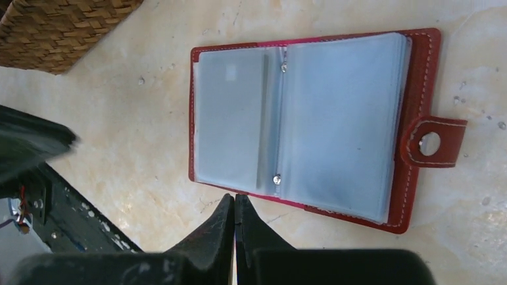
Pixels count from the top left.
Drag the wicker basket at (27, 34) horizontally toward the nearest side edge of the frame. Which of its sides is at the front, right or left?
left

From the viewpoint of someone looking back toward the camera, is the red card holder at (448, 128) on their left or right?
left

If the image were rotated a full 360 degrees, which side would the wicker basket at (27, 34) be on, right or left?
left

